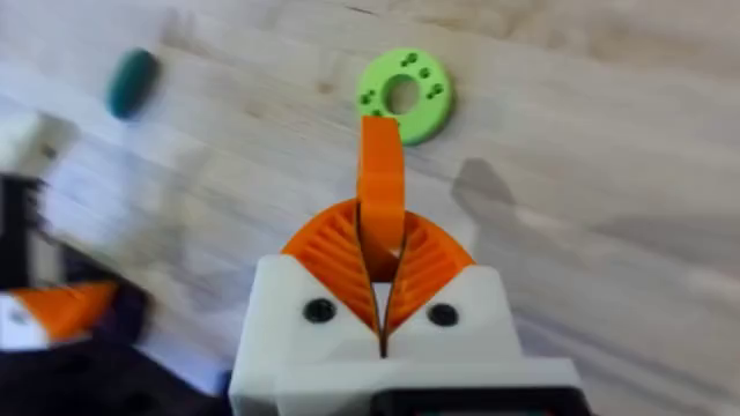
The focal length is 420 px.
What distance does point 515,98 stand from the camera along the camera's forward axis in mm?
383

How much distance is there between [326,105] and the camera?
443mm

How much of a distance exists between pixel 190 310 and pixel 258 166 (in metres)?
0.180

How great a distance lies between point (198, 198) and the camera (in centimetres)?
48.4

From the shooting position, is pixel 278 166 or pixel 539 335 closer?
pixel 539 335

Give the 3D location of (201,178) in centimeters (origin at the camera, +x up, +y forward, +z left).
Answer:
(2.7, 48.5, 19.9)

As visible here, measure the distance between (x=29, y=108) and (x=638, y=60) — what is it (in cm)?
74.3

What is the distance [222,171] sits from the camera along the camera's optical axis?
47.7 centimetres

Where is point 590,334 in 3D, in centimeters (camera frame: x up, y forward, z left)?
(-10.7, 34.1, -17.4)

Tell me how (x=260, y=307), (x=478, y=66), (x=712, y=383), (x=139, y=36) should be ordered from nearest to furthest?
(x=260, y=307)
(x=712, y=383)
(x=478, y=66)
(x=139, y=36)

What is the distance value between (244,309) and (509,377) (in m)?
0.392

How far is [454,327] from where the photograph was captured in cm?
13.4

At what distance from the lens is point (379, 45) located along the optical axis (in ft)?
1.414

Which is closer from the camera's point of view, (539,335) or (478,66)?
(539,335)

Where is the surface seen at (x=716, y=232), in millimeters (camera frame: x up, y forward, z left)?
(-24, 321, -260)

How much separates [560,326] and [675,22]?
270 mm

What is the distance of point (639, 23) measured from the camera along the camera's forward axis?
0.359 meters

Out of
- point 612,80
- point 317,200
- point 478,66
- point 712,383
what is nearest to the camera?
point 712,383

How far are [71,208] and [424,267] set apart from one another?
0.567m

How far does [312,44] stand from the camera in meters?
0.456

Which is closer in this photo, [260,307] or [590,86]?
[260,307]

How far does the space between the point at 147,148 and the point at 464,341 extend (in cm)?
50.4

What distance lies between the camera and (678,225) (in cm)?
33.0
